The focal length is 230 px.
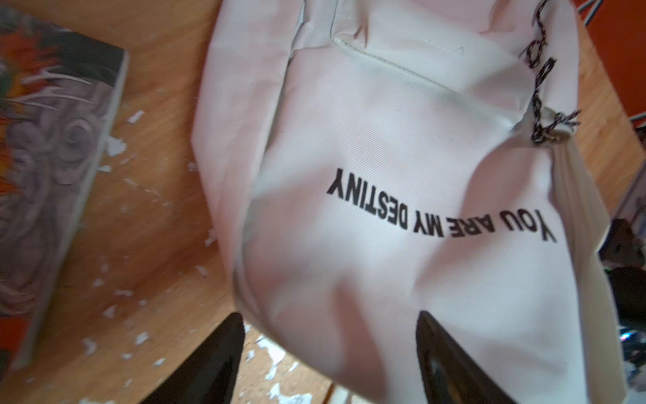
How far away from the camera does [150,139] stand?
0.471 ft

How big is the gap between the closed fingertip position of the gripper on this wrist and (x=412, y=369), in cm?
5.2

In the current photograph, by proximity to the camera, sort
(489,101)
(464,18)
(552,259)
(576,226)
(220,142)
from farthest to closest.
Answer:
1. (464,18)
2. (489,101)
3. (576,226)
4. (552,259)
5. (220,142)

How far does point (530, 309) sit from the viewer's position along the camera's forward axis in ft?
0.44

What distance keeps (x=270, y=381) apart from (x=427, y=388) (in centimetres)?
11.6

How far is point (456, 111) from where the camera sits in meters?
0.20

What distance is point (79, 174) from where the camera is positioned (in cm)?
12.7

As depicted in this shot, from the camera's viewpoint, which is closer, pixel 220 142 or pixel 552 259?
pixel 220 142

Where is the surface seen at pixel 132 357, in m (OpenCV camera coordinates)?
(-0.115, 0.089, 0.132)

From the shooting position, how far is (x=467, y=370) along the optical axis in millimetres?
64

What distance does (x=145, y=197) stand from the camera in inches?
5.53

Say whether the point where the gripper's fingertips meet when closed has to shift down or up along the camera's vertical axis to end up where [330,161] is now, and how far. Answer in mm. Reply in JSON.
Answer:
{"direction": "up", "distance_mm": 70}

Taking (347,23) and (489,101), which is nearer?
(347,23)

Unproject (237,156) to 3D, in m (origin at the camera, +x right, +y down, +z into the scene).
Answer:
(-0.049, -0.019, 0.123)

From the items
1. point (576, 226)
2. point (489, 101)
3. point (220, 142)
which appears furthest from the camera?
point (489, 101)

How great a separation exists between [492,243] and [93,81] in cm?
26.5

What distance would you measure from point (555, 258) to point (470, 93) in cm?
13.4

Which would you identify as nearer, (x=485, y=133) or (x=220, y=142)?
(x=220, y=142)

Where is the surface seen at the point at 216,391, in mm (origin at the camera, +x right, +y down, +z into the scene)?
(-39, 64, 79)

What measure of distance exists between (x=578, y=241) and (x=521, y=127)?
0.346 feet

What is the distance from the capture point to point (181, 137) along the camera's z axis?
5.89 inches

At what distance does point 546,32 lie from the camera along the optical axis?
219 millimetres

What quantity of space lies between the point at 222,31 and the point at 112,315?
172mm

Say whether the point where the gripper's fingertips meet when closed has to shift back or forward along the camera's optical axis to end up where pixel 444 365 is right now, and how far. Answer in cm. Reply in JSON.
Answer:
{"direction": "back", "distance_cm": 2.2}

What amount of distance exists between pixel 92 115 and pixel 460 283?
0.24 meters

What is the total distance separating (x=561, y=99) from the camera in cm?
20.8

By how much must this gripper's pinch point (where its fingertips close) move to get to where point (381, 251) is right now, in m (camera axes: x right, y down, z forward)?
(0.034, -0.017, 0.047)
